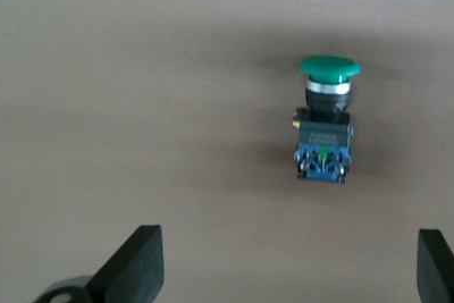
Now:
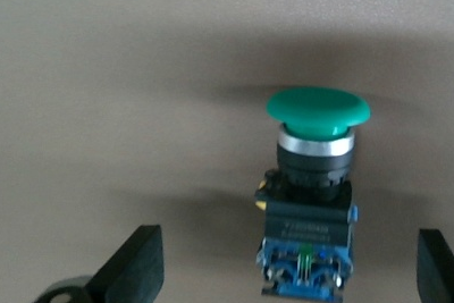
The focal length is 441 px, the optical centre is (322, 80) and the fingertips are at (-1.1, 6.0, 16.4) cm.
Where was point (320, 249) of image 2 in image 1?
[331, 149]
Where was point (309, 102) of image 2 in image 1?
[324, 63]
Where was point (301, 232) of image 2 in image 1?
[320, 139]
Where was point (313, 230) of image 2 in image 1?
[327, 138]
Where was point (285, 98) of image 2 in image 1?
[310, 61]
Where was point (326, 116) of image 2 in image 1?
[334, 70]
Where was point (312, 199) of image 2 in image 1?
[327, 119]
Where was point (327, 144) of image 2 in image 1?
[335, 86]
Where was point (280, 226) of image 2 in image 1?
[308, 136]
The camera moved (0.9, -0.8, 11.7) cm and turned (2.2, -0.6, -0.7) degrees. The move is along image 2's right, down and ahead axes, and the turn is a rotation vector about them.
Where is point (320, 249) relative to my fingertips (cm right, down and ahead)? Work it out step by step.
In image 1: (331, 149)
Lens distortion: small
With the camera's turn undone = (331, 149) rotated by (-2.2, 0.6, 0.7) degrees = (335, 167)
Disparity in y = 167 - 249 = -82 px
Pixels from centre = 167 - 80 = 87 px
Depth = (focal length × move down - pixels from centre × move ahead) / disparity = (441 × (-0.8) - 87 × 11.7) / (-82) = (-352.8 - 1017.9) / (-82) = -1370.7 / (-82) = 16.7 cm
Right of the camera = (x - centre x) × depth / focal length = (320 - 322) × 16.7 / 441 = -0.1 cm
Down from the camera = (y - centre y) × depth / focal length = (249 - 80) × 16.7 / 441 = 6.4 cm
From the fingertips = (right, down, depth) - fingertips = (-0.1, 6.4, 16.7) - (-1.1, 6.0, 16.4) = (1.0, 0.4, 0.3) cm
If I closed now, would that point be between the fingertips? yes
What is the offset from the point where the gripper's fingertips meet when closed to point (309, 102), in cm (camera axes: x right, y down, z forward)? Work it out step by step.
In image 1: (324, 63)
Lens distortion: small
With the camera's turn undone = (324, 63) rotated by (-2.2, 0.6, 0.7) degrees = (329, 80)
Disparity in y = 80 - 102 = -22 px
Pixels from centre = 80 - 80 = 0 px
Depth = (focal length × move down - pixels from centre × move ahead) / disparity = (441 × (-0.8) - 0 × 11.7) / (-22) = (-352.8 - 0) / (-22) = -352.8 / (-22) = 16.0 cm
Right of the camera = (x - centre x) × depth / focal length = (309 - 322) × 16.0 / 441 = -0.5 cm
Down from the camera = (y - centre y) × depth / focal length = (102 - 80) × 16.0 / 441 = 0.8 cm
From the fingertips = (right, down, depth) - fingertips = (-0.5, 0.8, 16.0) - (-1.1, 6.0, 16.4) = (0.6, -5.2, -0.4) cm
If I closed now, would that point be between the fingertips? no
